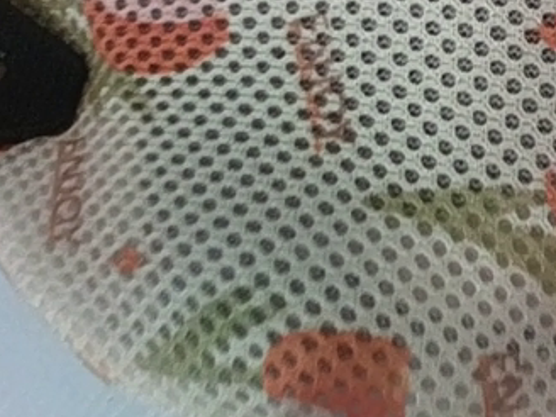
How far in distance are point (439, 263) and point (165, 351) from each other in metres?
0.05

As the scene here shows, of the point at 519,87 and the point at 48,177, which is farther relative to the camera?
the point at 48,177

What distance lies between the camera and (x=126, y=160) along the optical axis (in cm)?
10.0

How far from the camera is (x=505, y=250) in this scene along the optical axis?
80 mm

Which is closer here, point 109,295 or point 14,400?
point 109,295

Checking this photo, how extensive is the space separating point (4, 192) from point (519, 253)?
90 millimetres

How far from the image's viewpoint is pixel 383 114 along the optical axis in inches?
3.34

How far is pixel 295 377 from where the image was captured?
0.289 ft

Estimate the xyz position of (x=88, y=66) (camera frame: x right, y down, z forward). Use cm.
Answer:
(-3.5, -2.7, 10.4)

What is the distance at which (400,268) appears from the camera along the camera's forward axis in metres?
0.09

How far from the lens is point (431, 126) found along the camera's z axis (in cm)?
8.4

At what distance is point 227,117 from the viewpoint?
3.74 inches

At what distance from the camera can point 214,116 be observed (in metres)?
0.10

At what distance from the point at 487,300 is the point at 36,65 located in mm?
87

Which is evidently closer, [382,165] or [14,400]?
[382,165]

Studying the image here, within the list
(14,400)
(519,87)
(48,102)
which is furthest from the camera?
(14,400)

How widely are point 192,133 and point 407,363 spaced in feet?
0.17

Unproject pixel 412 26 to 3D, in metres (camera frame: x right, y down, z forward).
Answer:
(0.019, -0.027, 0.081)

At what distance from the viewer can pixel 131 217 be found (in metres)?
0.10

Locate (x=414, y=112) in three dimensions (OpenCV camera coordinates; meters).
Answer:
(0.020, -0.014, 0.084)

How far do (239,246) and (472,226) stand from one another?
0.119 feet

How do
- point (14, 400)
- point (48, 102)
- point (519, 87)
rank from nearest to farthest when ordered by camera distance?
point (519, 87) < point (48, 102) < point (14, 400)
